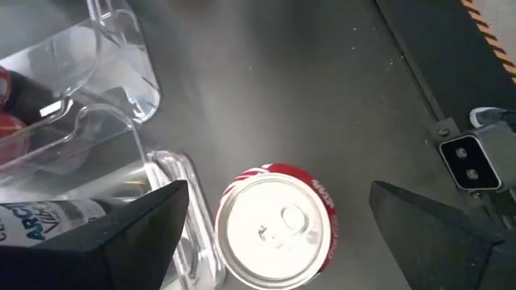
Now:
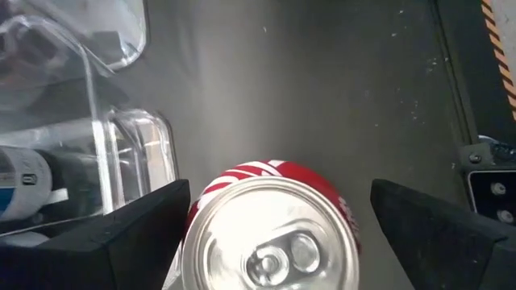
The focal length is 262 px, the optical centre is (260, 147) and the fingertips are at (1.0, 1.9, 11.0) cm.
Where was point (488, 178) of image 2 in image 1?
[453, 145]
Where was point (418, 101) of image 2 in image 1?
[386, 96]
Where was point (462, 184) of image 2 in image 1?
[437, 155]
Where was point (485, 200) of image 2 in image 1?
[457, 164]
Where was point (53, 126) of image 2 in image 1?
[101, 178]
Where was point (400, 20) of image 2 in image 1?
[356, 36]
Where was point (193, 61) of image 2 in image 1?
[199, 104]
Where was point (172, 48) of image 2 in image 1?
[180, 98]
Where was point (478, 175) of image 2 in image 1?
[446, 144]
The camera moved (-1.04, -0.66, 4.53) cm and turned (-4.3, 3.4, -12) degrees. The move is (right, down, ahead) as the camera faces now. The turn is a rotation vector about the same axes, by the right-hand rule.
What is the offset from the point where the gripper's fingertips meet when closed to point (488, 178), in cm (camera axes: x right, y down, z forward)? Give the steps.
Same point in image 1: (453, 145)
Lens distortion: small
Without the rotation = (453, 145) rotated by (4.3, -3.4, 12) degrees = (428, 163)
Shift in x = 428 - 488 = -60 px
Pixels from centre = 428 - 260 = 168 px
Depth = (focal length * move right - pixels from centre * move ahead) / shift = (262 * (-1.04) - 168 * 4.53) / (-60) = (-272.48 - 761.04) / (-60) = -1033.52 / (-60) = 17.2 cm
Right of the camera: about 15.2 cm
Down from the camera: about 2.0 cm
From the fingertips = (right, down, depth) - fingertips = (15.2, 2.0, 17.2) - (1.0, 1.9, 11.0) = (14.2, 0.1, 6.2) cm
Between the fingers? no
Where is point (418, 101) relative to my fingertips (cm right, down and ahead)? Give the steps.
Same point in image 1: (386, 96)
Lens distortion: small
Without the rotation = (386, 96) rotated by (4.3, -3.4, 12) degrees = (379, 103)
Shift in x = 379 - 418 = -39 px
Pixels from centre = 379 - 260 = 119 px
Depth = (focal length * move right - pixels from centre * move ahead) / shift = (262 * (-1.04) - 119 * 4.53) / (-39) = (-272.48 - 539.07) / (-39) = -811.55 / (-39) = 20.8 cm
Right of the camera: about 12.7 cm
Down from the camera: about -3.7 cm
From the fingertips = (right, down, depth) - fingertips = (12.7, -3.7, 20.8) - (1.0, 1.9, 11.0) = (11.7, -5.6, 9.8) cm
Between the fingers? no
